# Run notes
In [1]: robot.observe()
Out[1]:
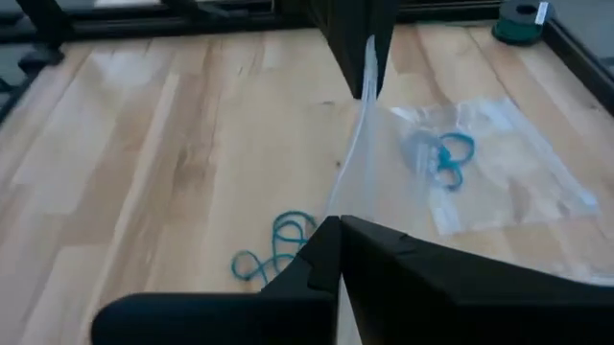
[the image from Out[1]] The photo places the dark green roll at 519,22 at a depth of 16in.
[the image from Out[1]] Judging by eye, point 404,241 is 3in from the camera.
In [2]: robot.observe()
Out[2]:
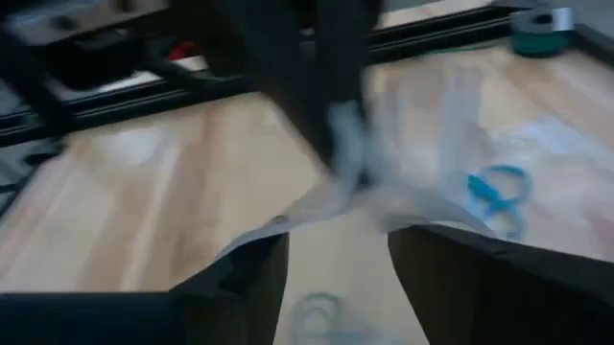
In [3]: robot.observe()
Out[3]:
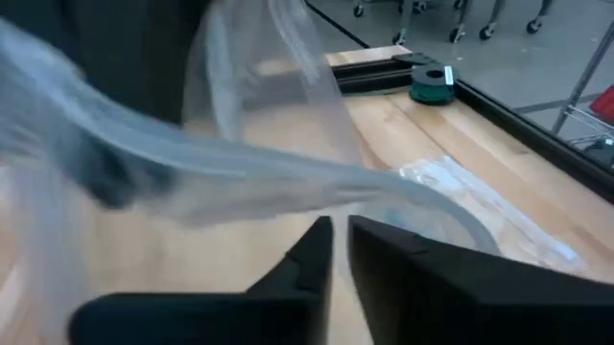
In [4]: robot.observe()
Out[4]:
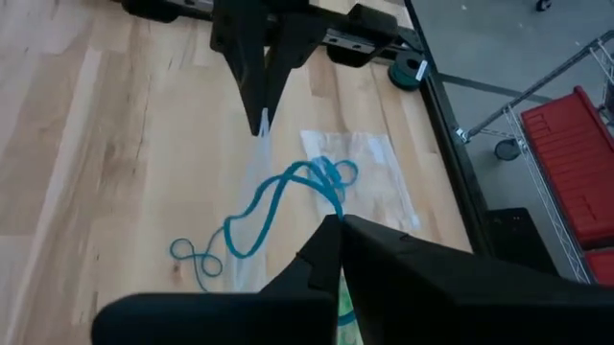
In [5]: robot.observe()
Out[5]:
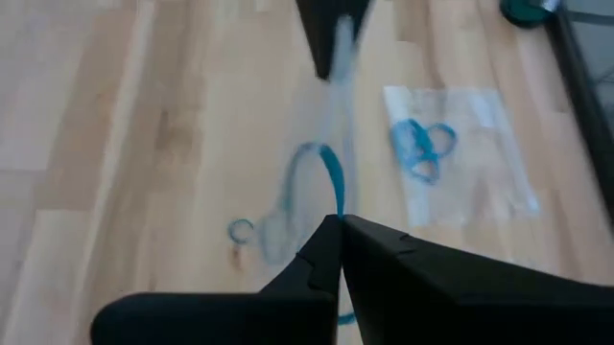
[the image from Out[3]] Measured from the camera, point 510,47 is 105in away.
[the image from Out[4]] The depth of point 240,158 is 16in.
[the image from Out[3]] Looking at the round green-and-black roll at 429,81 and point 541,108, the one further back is point 541,108.
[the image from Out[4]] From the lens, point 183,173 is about 14in away.
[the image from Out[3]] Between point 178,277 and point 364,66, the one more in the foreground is point 178,277.
